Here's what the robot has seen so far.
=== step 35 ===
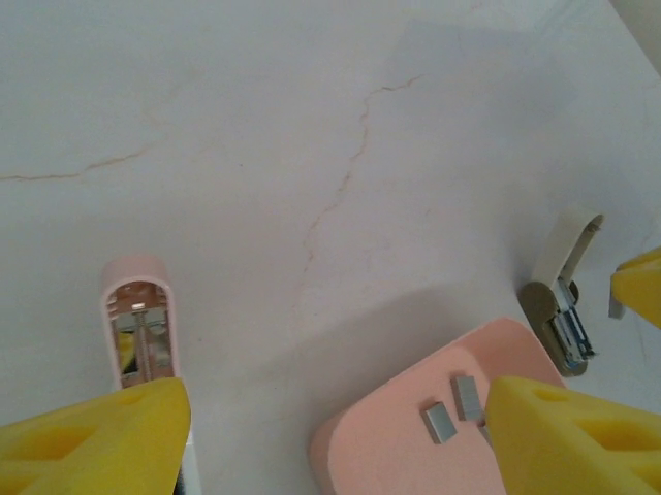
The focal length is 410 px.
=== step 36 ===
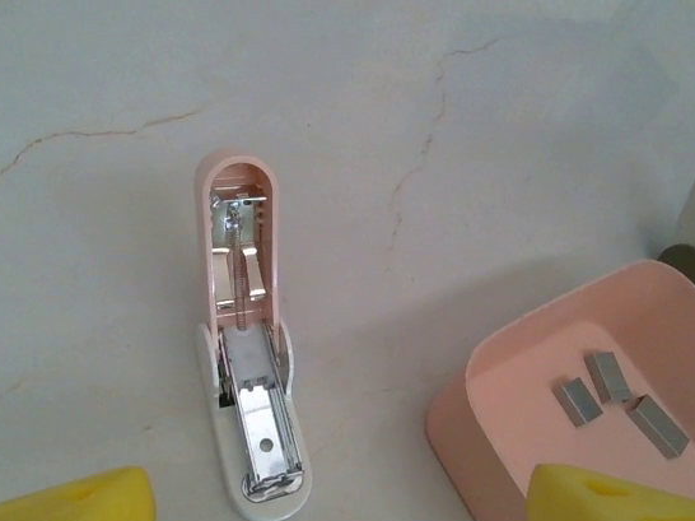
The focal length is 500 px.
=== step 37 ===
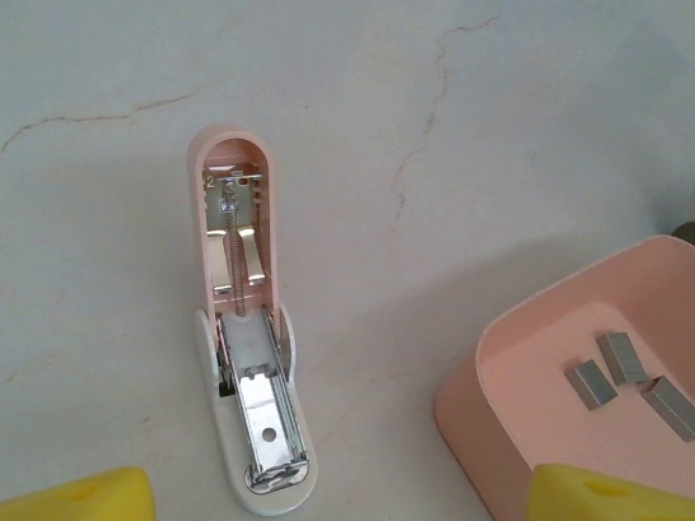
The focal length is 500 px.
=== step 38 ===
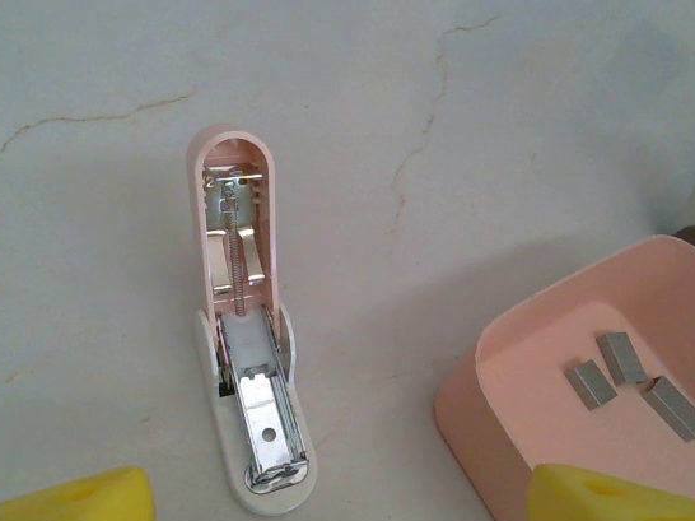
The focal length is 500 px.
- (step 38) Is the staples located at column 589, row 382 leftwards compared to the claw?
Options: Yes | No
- No
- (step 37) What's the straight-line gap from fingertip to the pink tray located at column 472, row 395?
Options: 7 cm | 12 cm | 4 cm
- 7 cm
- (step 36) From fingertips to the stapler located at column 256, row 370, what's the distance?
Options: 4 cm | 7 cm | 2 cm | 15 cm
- 7 cm
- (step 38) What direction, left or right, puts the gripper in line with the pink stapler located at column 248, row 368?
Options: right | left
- left
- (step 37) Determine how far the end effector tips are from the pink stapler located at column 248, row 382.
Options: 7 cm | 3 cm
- 7 cm
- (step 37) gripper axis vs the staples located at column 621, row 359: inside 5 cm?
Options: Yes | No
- No
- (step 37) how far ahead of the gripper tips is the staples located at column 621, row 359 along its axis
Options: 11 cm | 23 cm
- 11 cm
